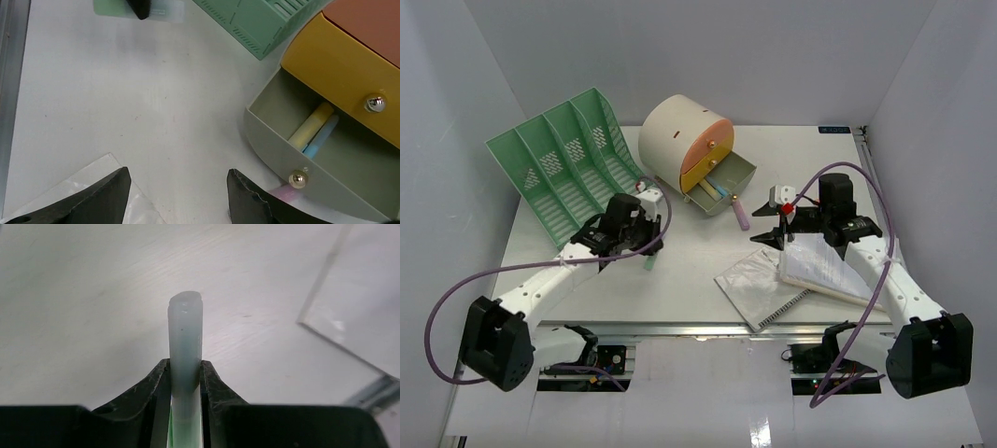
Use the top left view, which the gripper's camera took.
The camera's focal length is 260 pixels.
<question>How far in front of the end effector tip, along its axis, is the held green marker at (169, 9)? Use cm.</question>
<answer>Approx. 22.6 cm.</answer>
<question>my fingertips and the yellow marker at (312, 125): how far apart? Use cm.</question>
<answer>I estimate 30.3 cm.</answer>
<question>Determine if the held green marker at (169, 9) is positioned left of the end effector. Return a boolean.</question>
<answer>True</answer>
